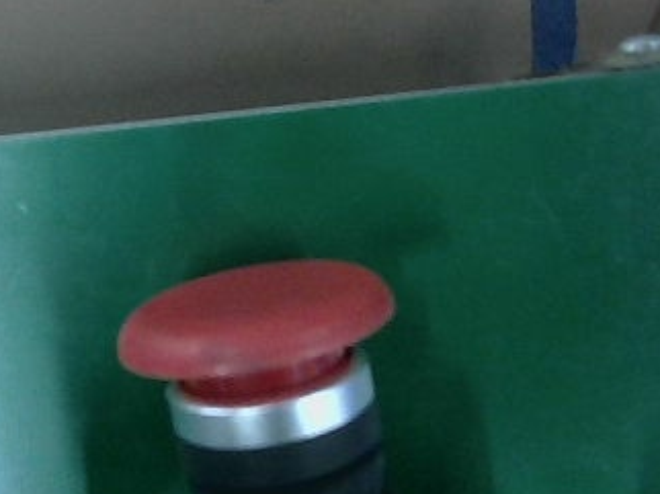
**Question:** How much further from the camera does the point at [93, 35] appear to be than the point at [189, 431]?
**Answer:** 8.0 centimeters.

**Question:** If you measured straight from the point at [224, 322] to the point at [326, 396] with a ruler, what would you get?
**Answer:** 1.8 centimeters.

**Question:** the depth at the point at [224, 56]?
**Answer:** 22.0 centimeters.

